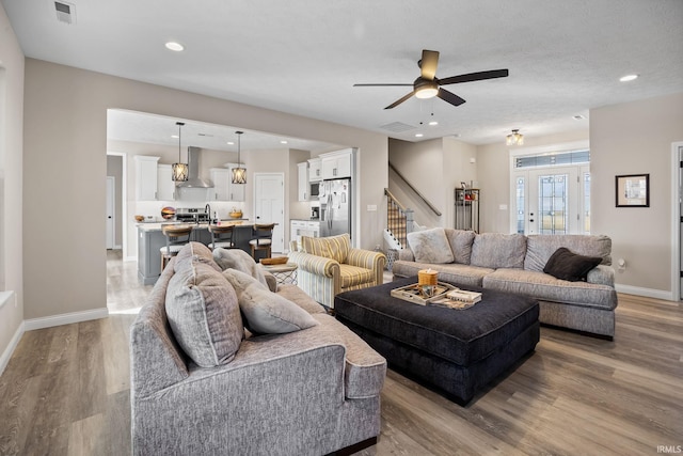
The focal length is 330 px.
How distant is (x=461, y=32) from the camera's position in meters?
2.86

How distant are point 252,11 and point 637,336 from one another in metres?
4.46

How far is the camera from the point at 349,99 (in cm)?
458

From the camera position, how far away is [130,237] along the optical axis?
24.8ft

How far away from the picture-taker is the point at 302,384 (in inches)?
58.7

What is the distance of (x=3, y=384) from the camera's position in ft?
7.45

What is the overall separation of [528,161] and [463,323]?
6.42 m

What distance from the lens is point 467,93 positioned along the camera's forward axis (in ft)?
14.2

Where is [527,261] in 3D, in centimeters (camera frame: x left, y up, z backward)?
(-225, -40, -399)

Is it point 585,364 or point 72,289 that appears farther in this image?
point 72,289

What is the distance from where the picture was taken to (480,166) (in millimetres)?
8039

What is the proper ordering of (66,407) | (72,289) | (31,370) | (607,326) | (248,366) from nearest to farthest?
1. (248,366)
2. (66,407)
3. (31,370)
4. (607,326)
5. (72,289)

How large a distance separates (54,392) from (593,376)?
3.75m

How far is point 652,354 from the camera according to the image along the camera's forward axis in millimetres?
2752

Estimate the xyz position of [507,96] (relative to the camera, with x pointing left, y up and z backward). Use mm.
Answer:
(-2251, 1781, -4469)

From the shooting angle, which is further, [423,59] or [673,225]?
[673,225]

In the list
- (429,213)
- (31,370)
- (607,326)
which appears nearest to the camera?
(31,370)

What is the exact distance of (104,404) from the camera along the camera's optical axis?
81.4 inches

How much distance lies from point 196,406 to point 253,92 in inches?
153

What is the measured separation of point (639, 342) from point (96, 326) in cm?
529

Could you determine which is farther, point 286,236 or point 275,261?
point 286,236

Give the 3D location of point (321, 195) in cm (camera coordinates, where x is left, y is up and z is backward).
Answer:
(45, 73, -752)

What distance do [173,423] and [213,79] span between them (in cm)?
367
